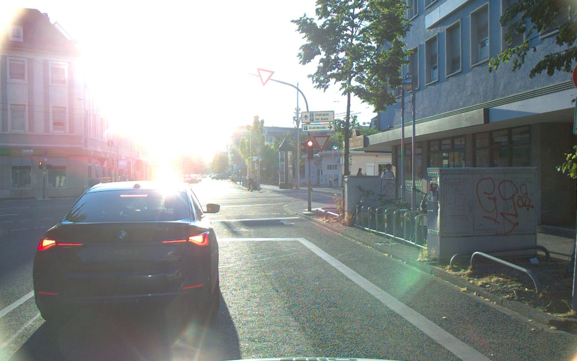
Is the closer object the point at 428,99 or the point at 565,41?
the point at 565,41

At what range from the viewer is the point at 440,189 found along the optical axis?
889 cm

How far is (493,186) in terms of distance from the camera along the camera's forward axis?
9.00 m

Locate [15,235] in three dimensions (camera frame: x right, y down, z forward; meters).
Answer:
(-8.37, 1.64, 14.60)

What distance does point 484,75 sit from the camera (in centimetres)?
1614

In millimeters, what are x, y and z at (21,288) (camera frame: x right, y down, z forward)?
(-3869, 1505, 6906)

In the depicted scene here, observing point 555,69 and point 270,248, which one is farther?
point 270,248

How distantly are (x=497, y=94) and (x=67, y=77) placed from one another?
35558mm

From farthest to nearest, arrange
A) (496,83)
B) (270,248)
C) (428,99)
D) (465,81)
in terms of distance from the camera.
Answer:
(428,99), (465,81), (496,83), (270,248)

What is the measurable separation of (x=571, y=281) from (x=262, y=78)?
55.8 ft

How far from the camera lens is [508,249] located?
8.39 meters

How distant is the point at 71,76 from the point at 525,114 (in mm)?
37751

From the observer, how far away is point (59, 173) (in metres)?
39.7

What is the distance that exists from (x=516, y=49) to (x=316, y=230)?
28.0 ft

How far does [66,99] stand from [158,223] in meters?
40.0

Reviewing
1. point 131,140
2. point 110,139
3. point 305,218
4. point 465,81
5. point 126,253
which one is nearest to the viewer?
point 126,253

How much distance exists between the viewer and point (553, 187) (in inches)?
532

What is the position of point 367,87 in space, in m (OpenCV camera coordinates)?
(2.57, -3.00, 16.90)

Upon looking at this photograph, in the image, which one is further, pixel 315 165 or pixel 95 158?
pixel 315 165

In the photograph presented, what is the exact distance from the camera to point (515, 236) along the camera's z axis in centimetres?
908

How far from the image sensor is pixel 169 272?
4508mm

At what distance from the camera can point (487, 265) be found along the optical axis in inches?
322

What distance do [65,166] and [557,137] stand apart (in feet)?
120
